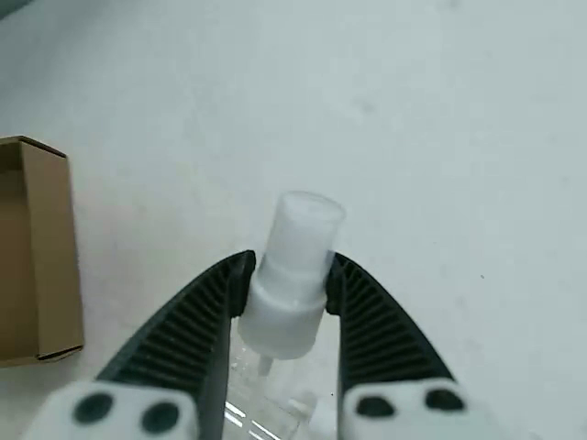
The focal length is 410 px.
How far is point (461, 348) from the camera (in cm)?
29.4
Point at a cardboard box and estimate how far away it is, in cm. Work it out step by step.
Location: (37, 248)
Endpoints: (42, 144), (42, 360)
Apparent span = 360 - 144 = 216 px
Actual span ≈ 15.6 cm
Distance from the camera = focal length * actual span / apparent span = 410 * 15.6 / 216 = 29.6 cm
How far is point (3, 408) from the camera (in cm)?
31.0
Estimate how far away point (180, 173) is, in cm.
32.5
